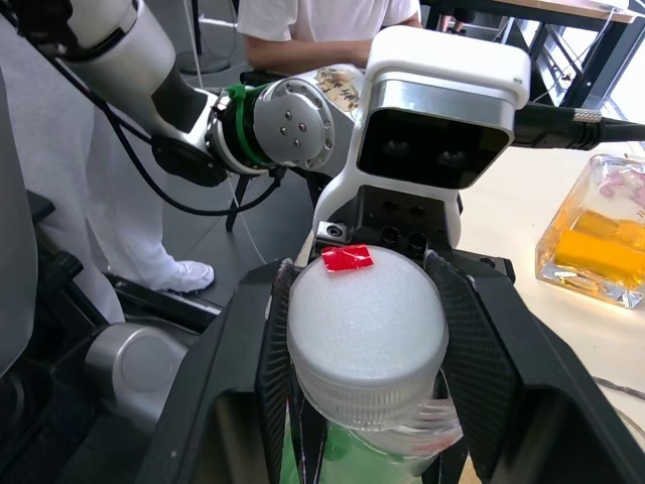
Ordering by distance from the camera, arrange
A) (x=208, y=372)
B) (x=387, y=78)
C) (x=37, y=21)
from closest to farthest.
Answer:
(x=208, y=372)
(x=387, y=78)
(x=37, y=21)

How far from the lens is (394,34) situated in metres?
0.110

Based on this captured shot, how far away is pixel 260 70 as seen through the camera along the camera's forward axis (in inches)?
37.26

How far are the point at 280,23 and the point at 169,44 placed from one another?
27.83 inches

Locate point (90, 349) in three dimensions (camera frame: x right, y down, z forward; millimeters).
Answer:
(-238, 112, 405)

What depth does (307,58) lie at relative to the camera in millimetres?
907

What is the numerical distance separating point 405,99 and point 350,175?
4.4 cm

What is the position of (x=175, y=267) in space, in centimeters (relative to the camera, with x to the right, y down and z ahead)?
(-44.0, 8.2, 119.7)

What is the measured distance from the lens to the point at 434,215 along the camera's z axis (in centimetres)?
14.0

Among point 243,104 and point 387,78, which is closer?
point 387,78

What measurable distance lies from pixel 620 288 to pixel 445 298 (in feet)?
1.197

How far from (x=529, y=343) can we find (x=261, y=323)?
44 mm

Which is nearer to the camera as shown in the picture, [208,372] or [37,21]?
[208,372]

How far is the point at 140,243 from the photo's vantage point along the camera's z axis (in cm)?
106.5

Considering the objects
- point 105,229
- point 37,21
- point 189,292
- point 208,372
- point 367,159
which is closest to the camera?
point 208,372

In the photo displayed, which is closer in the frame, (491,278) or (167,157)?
(491,278)

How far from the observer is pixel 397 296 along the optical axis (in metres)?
0.086

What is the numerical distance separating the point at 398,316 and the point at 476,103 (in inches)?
2.43

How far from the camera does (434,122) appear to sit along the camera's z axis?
106 millimetres

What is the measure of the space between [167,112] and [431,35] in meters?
0.238

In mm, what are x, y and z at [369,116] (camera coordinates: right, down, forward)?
(13, -34, 110)

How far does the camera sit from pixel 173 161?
31.7 cm

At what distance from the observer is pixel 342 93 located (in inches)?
9.66
